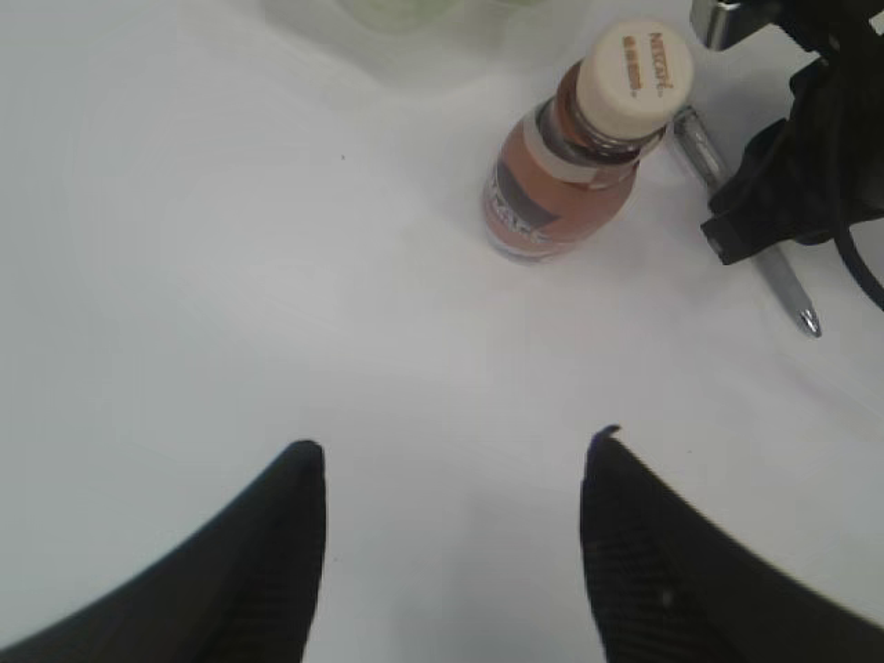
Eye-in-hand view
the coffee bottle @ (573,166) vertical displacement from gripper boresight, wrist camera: Up: 3.4 centimetres
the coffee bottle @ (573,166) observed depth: 23.9 centimetres
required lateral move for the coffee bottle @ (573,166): Right
